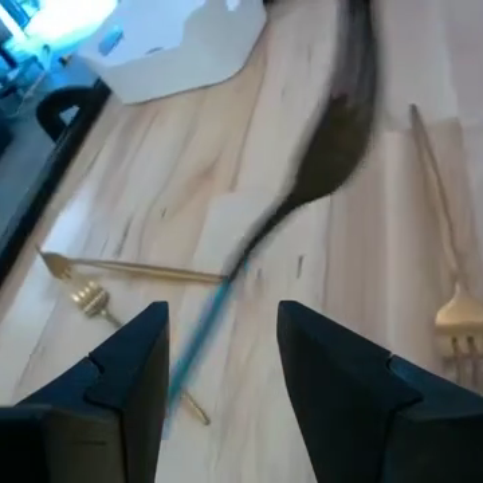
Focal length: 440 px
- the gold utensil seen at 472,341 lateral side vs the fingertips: right
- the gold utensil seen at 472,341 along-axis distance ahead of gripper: 7.2 centimeters
